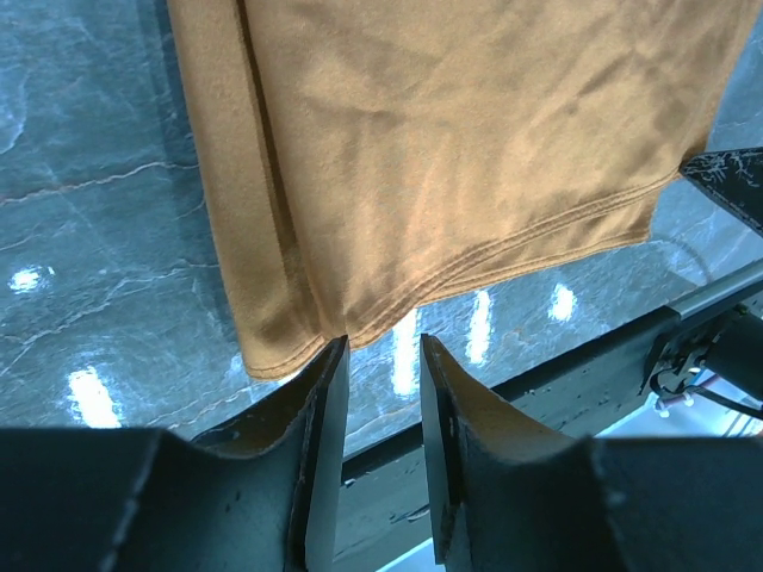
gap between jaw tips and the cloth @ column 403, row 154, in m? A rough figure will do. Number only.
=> 0.06
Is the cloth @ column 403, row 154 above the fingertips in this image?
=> yes
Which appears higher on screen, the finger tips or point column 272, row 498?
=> the finger tips
